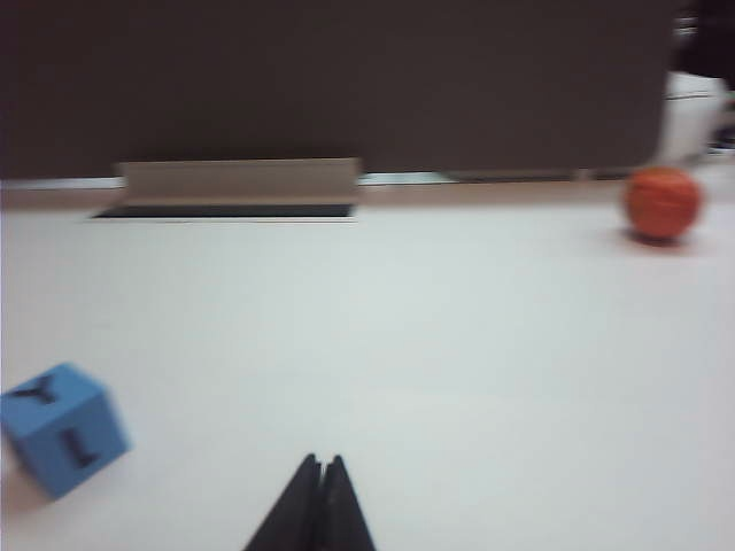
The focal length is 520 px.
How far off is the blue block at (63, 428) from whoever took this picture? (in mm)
290

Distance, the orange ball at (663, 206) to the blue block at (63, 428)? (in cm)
54.7

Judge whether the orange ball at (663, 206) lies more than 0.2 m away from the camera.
Yes.

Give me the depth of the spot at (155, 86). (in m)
0.757

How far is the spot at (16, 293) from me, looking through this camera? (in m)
0.539

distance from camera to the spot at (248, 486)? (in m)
0.300

